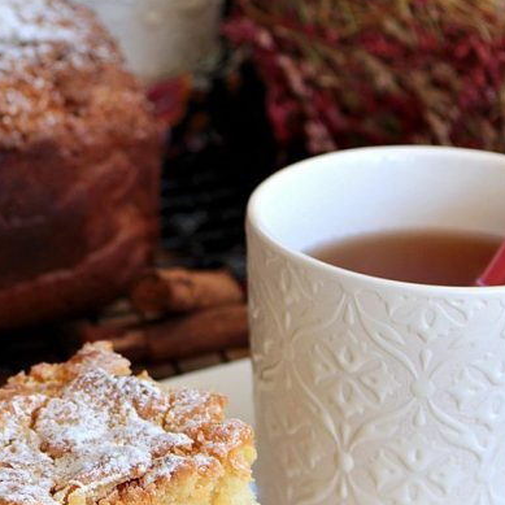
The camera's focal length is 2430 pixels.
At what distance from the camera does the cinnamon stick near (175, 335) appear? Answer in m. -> 0.638 m
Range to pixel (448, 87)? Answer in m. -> 0.642 m
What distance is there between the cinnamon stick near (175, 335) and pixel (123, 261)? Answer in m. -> 0.026 m
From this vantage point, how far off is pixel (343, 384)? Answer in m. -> 0.529 m
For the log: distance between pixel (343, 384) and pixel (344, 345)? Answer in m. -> 0.009 m
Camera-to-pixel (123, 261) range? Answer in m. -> 0.649 m
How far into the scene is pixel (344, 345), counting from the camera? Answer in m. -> 0.525 m
